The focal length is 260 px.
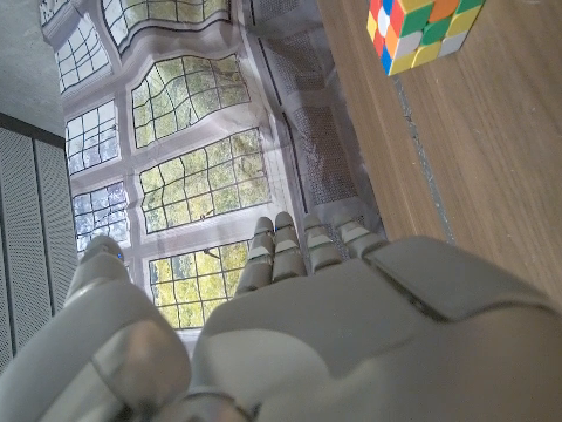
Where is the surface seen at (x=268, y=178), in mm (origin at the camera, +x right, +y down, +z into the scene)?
(-32, -65, 583)

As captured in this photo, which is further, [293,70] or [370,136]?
[293,70]

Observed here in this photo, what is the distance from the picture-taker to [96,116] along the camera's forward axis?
2.363 ft

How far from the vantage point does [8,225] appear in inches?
42.55

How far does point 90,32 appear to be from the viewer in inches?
28.92

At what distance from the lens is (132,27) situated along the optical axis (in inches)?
25.39

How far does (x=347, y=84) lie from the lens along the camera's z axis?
0.596 meters

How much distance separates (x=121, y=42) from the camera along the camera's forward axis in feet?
2.232

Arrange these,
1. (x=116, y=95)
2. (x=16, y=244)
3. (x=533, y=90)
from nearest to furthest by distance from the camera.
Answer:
(x=533, y=90), (x=116, y=95), (x=16, y=244)

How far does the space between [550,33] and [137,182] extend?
0.735 meters

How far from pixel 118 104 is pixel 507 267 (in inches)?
34.17

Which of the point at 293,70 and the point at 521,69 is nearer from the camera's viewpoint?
the point at 521,69

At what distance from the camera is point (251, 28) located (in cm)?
69.2

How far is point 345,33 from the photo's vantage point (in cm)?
51.6

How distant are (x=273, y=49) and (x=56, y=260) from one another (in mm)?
1484

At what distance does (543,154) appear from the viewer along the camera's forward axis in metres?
0.194

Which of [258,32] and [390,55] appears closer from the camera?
[390,55]

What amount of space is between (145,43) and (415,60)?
26.30 inches

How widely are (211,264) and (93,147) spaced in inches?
19.82

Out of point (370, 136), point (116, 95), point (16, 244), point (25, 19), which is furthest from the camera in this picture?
point (16, 244)

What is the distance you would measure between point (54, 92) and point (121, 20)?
0.887 metres

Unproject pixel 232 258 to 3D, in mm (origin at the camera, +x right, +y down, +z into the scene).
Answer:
(-114, 100, 580)

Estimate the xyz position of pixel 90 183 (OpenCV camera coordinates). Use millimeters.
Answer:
(-570, -76, 706)
